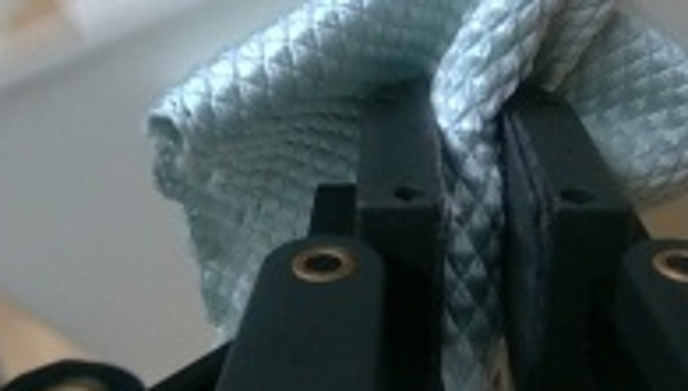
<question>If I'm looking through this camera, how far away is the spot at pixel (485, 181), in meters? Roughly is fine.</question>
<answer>Roughly 0.09 meters.</answer>
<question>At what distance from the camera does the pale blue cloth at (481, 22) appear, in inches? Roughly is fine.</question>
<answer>Roughly 4 inches.</answer>
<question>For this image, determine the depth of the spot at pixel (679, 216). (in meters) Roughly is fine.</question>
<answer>Roughly 0.15 meters.</answer>
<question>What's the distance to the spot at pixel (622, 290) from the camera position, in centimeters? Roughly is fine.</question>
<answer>Roughly 7 centimeters.</answer>
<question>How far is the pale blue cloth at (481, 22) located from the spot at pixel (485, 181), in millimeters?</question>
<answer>Roughly 20 millimeters.</answer>
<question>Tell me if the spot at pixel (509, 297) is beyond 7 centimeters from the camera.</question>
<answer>Yes.</answer>
